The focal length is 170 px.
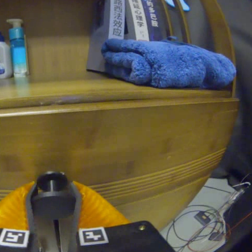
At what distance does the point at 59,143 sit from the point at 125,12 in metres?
0.364

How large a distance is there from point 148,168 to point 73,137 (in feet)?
0.307

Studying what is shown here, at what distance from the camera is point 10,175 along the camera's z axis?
0.373ft

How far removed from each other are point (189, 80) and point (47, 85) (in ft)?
0.531

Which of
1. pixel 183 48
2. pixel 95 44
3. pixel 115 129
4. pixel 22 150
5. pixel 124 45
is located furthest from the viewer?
pixel 95 44

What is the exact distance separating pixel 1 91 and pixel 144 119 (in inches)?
5.75

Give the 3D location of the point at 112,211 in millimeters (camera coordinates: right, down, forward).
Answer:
(-3, 61, 96)

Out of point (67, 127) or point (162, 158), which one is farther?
point (162, 158)

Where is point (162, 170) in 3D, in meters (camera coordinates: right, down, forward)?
(0.046, 0.057, 0.191)

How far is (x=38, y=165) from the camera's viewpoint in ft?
0.401

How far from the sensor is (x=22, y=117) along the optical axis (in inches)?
4.11

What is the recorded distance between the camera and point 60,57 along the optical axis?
422 mm

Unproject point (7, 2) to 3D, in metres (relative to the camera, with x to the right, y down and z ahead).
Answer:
(-0.283, -0.426, 0.274)

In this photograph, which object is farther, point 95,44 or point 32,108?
point 95,44

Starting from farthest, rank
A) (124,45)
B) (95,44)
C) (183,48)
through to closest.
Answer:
(95,44), (124,45), (183,48)

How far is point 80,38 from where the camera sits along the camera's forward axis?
16.72 inches

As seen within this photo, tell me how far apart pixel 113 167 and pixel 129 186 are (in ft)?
0.123

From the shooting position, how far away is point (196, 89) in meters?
0.193

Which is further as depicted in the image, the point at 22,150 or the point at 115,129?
the point at 115,129

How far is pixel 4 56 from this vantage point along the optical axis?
0.283m

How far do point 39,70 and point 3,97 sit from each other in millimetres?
367

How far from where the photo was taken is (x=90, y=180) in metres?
0.150

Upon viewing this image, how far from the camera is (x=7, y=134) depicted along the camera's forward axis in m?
0.102
